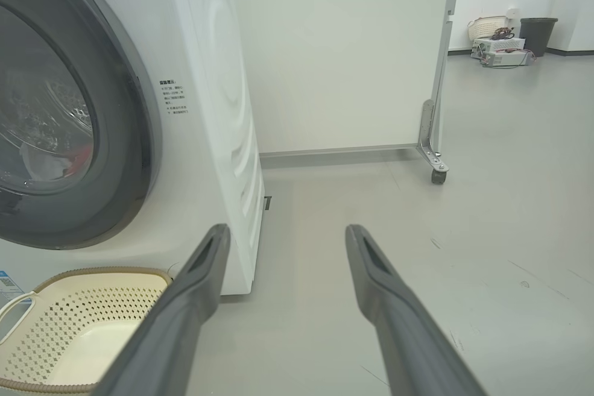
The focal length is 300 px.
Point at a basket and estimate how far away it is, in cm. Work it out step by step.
Location: (483, 26)
Opposite edges: (468, 32), (506, 20)
Apparent size = √((506 - 468)² + (32 - 20)²) = 40 px
Physical size ≈ 31.0 cm
Distance = focal length × physical size / apparent size = 300 × 31.0 / 40 = 232.5 cm
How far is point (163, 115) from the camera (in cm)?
41.6
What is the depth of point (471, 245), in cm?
75.4
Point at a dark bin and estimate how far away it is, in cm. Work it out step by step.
Location: (537, 27)
Opposite edges: (536, 56), (539, 18)
Apparent size = √((539 - 536)² + (56 - 18)²) = 38 px
Physical size ≈ 26.7 cm
Distance = focal length × physical size / apparent size = 300 × 26.7 / 38 = 210.8 cm
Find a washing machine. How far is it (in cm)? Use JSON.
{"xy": [73, 143], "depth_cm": 51.0}
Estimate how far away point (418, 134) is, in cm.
104.9
